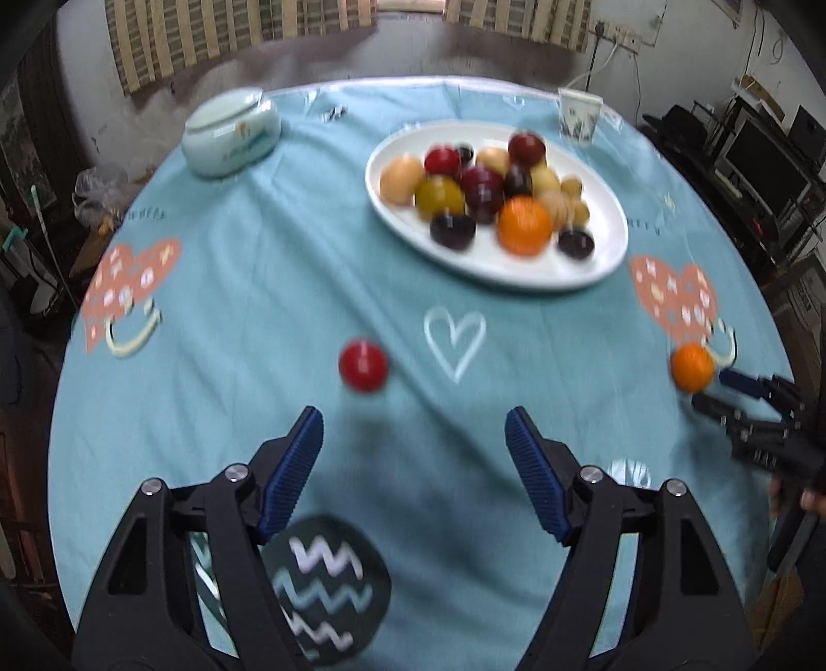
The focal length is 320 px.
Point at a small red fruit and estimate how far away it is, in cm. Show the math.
Position in the image: (363, 365)
Opposite edges: (363, 338), (363, 393)
Size in pixels = 393 − 338 = 55 px
Actual size ≈ 3.2 cm
Distance = focal length × actual size / size in pixels = 320 × 3.2 / 55 = 18.6 cm
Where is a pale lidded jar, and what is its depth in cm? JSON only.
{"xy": [230, 134], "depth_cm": 26.6}
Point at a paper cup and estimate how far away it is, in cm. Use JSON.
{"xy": [578, 116], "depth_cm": 33.9}
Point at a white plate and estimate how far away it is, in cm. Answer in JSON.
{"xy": [517, 276], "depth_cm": 20.0}
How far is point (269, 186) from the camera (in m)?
0.28
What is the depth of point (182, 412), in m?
0.17
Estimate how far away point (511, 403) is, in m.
0.19
